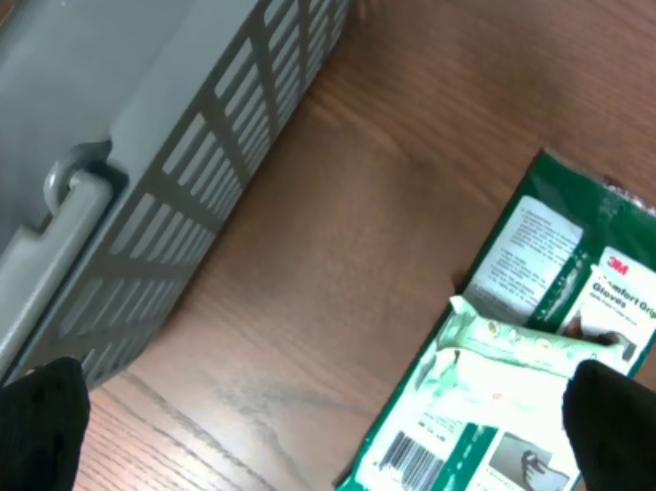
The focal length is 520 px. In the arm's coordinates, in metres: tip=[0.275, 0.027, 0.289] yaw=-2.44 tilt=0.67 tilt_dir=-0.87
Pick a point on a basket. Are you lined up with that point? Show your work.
Basket: pixel (52, 98)
Going straight down, the gripper lands at: (319, 338)
Error right in the picture ≈ -0.212 m
Error up in the picture ≈ 0.179 m
Picture right, in the arm's axes = (cos(yaw), sin(yaw)) = (cos(-2.44), sin(-2.44)) = (-0.764, -0.645)
Picture up, in the arm's axes = (-sin(yaw), cos(yaw)) = (0.645, -0.764)
Move = error right · picture right + error up · picture up = -0.212 · (-0.764, -0.645) + 0.179 · (0.645, -0.764) = (0.277, 0.000) m
New position = tip + move = (0.275, 0.027) + (0.277, 0.000) = (0.552, 0.027) m
Length of the move = √(0.277² + 0.000²) = 0.277 m
Lined up (within 0.02 m)? 0.277 ≥ 0.02, so no
